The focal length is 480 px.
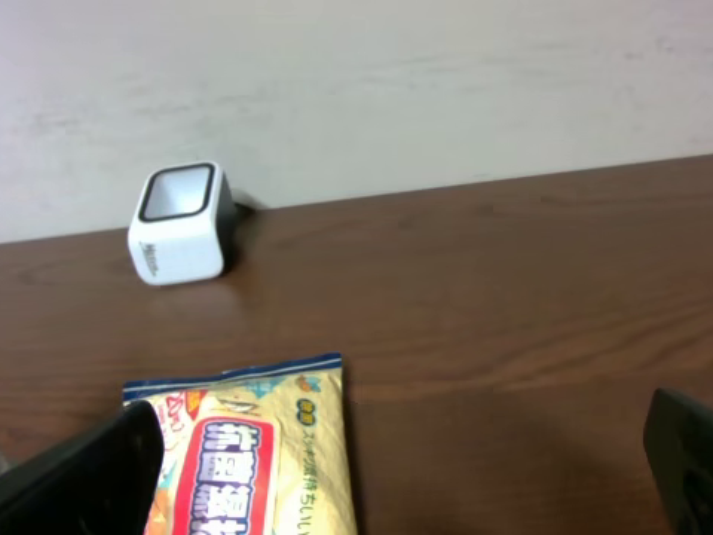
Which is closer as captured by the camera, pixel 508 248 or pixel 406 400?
pixel 406 400

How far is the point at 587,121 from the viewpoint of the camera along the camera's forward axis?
0.555 meters

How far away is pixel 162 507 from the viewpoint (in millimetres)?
223

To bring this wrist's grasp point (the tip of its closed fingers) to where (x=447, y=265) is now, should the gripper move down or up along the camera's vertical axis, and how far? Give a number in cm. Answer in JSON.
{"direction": "up", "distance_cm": 3.7}

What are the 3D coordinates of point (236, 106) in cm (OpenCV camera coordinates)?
(-13.7, -18.6, 56.7)

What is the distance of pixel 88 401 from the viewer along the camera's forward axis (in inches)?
14.92

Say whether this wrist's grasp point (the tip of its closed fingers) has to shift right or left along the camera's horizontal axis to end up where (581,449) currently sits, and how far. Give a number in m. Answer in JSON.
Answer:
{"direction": "right", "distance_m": 0.121}

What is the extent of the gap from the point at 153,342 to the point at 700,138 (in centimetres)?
65.2

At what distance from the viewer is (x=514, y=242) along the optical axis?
467 mm

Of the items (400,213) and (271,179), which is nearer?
(400,213)

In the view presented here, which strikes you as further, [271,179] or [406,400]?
[271,179]

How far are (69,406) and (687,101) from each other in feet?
2.282

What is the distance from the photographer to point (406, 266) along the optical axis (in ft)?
1.528

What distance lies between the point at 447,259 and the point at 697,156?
379mm

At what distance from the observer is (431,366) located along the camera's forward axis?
34.4 cm

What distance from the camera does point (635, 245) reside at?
1.406 feet

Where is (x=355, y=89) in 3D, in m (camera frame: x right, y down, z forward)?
(0.000, -0.203, 0.550)

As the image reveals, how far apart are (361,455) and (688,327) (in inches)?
9.80

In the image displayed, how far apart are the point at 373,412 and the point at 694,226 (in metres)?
0.363

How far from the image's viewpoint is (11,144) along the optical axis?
1.984ft

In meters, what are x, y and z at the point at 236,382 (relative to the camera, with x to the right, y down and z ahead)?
(-0.071, 0.069, 0.296)

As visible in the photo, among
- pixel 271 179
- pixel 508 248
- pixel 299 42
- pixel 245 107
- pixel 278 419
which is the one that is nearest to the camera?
pixel 278 419

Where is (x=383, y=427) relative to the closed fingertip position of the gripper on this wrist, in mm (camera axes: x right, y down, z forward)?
(11, 67, 212)

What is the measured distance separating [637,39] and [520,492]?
503 millimetres

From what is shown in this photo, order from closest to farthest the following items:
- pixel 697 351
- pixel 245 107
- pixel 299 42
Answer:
pixel 697 351, pixel 299 42, pixel 245 107

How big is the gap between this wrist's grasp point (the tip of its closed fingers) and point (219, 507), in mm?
169

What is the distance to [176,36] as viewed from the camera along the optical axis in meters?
0.531
